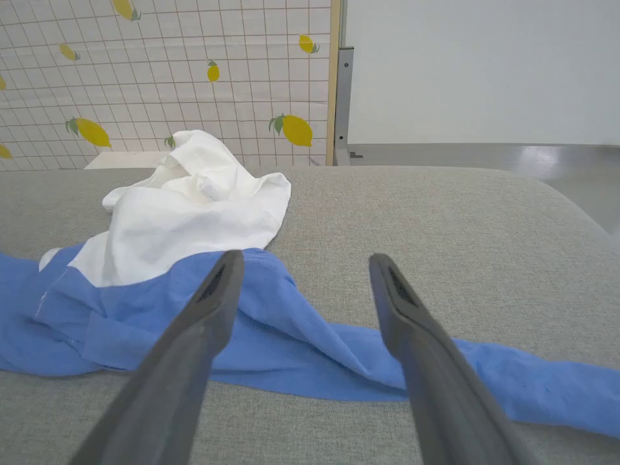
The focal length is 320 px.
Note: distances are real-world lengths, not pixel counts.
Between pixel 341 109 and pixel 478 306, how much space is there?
873 millimetres

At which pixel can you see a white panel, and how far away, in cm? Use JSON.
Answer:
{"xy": [527, 64], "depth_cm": 92.7}

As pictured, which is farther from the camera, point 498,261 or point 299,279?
point 498,261

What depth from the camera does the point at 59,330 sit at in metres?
0.209

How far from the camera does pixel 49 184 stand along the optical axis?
374 mm

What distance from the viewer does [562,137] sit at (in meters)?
1.074

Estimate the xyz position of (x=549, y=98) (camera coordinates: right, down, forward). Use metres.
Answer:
(0.743, -0.415, 0.990)

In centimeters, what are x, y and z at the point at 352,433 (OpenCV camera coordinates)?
(2.4, 11.1, 17.5)

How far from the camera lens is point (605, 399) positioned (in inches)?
7.16

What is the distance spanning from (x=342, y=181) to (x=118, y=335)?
0.919 feet

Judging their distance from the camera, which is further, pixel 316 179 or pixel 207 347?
pixel 316 179

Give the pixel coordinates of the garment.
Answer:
(172, 258)

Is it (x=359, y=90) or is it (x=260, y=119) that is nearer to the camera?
(x=260, y=119)

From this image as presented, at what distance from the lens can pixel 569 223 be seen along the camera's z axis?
35.0 centimetres

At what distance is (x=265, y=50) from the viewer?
737mm

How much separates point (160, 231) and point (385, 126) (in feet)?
3.146

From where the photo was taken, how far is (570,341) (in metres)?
0.233

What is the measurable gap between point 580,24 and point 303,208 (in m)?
1.062

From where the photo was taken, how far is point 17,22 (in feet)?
2.242
